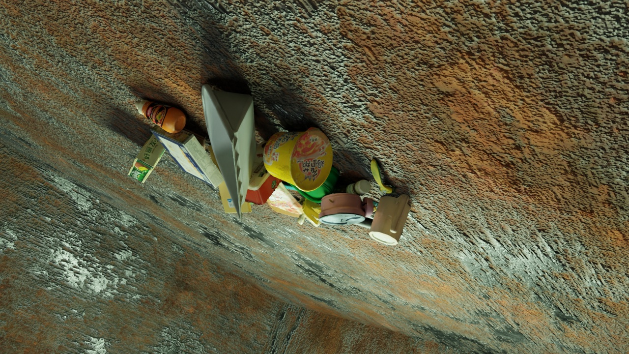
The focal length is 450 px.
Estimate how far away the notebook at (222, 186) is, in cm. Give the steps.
Edge pixels: (207, 147), (251, 212)
Actual span ≈ 22.5 cm
Span in pixels = sqrt((251 - 207)^2 + (212 - 147)^2) = 78 px
Distance from the camera = focal length * actual span / span in pixels = 450 * 22.5 / 78 = 129.8 cm
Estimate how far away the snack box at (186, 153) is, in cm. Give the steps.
Edge pixels: (150, 129), (223, 181)
Actual span ≈ 25.4 cm
Span in pixels = sqrt((223 - 150)^2 + (181 - 129)^2) = 90 px
Distance from the camera = focal length * actual span / span in pixels = 450 * 25.4 / 90 = 127.0 cm
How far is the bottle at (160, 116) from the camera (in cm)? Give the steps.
Edge pixels: (137, 101), (181, 130)
Actual span ≈ 14.1 cm
Span in pixels = sqrt((181 - 137)^2 + (130 - 101)^2) = 53 px
Distance from the camera = focal length * actual span / span in pixels = 450 * 14.1 / 53 = 119.7 cm
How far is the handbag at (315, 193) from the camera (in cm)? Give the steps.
Edge pixels: (286, 187), (337, 169)
Actual span ≈ 14.3 cm
Span in pixels = sqrt((337 - 286)^2 + (187 - 169)^2) = 54 px
Distance from the camera = focal length * actual span / span in pixels = 450 * 14.3 / 54 = 119.2 cm
